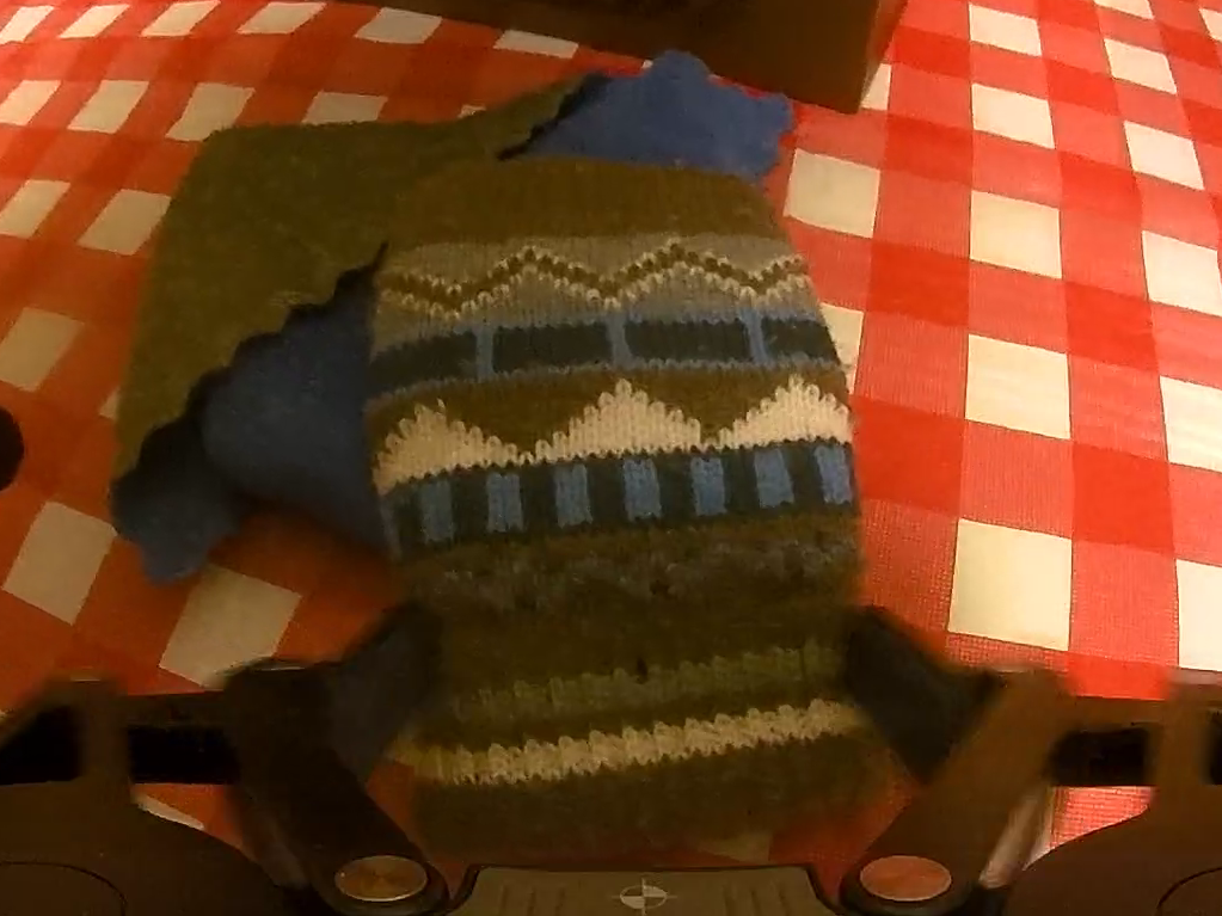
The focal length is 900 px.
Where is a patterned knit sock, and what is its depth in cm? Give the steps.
Pixel: (607, 424)
Endpoints: (385, 520), (853, 479)
Size in pixels = √((853 - 385)² + (520 - 479)²) = 470 px
Real size ≈ 8.7 cm
Distance from the camera = focal length · real size / size in pixels = 900 · 8.7 / 470 = 16.7 cm
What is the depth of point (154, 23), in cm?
31.4
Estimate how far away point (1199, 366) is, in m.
0.209
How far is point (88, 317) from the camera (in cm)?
22.9
